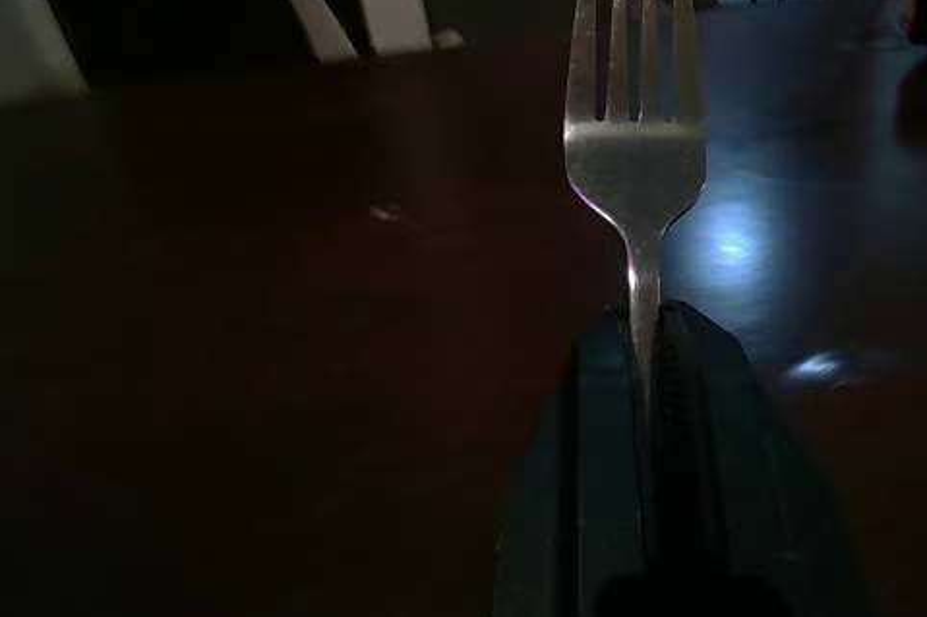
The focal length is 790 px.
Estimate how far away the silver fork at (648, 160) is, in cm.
12.7
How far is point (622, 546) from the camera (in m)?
0.070
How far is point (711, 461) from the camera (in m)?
0.078
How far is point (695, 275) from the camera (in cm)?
30.3
